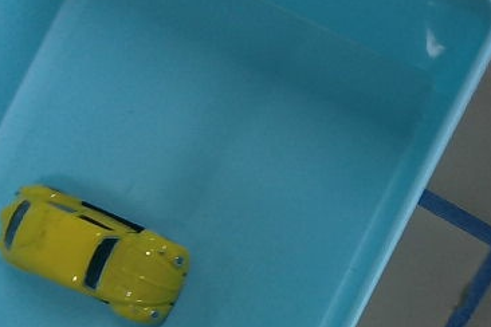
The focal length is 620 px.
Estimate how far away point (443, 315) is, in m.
0.356
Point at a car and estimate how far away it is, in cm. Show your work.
Position in the image: (58, 236)
Edges: (2, 210), (179, 293)
Apparent span = sqrt((179 - 2)^2 + (293 - 210)^2) = 195 px
Real span ≈ 10.4 cm
Distance from the camera = focal length * real span / apparent span = 620 * 10.4 / 195 = 33.1 cm
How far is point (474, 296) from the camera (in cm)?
35.6
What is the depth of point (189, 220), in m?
0.360
